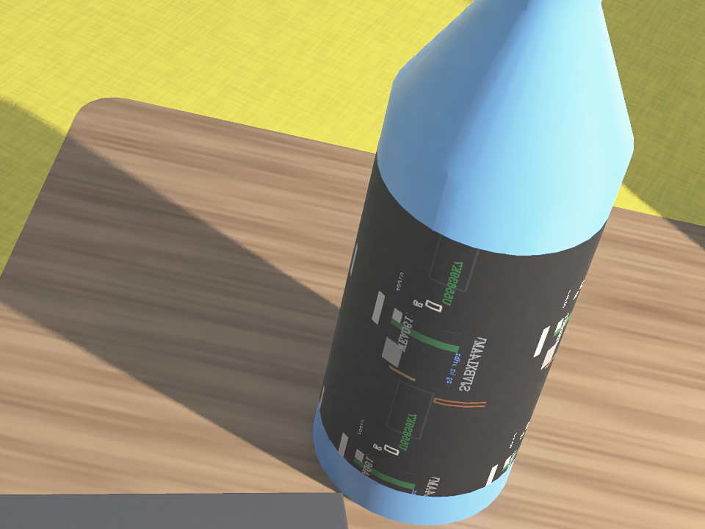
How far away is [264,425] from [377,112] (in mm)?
186

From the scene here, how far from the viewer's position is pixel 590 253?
1.336 ft

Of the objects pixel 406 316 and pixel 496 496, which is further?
pixel 496 496

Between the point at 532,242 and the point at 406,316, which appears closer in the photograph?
the point at 532,242

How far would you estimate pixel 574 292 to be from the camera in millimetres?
418

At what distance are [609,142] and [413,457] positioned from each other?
4.81 inches

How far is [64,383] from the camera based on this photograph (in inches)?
19.20

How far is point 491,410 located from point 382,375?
0.034 metres

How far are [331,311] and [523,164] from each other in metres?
0.174

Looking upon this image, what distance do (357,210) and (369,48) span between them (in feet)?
0.369

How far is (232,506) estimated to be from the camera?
417mm

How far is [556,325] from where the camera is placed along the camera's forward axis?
1.384 feet

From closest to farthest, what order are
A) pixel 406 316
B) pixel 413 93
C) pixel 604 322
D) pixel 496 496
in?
pixel 413 93 → pixel 406 316 → pixel 496 496 → pixel 604 322

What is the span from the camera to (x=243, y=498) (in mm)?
420

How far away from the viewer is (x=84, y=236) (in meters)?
0.540

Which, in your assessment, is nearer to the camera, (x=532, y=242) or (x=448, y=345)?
(x=532, y=242)

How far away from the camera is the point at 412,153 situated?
1.259 ft

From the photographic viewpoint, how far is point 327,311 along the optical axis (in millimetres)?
533

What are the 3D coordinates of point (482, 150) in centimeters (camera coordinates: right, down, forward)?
(3.3, -2.9, 37.3)

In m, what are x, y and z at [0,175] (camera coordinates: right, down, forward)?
(-0.134, -0.034, 0.557)

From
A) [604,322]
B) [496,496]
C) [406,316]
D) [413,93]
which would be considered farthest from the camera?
[604,322]

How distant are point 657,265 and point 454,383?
0.616 feet

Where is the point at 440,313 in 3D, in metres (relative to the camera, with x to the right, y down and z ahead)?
(0.025, 0.014, 0.407)
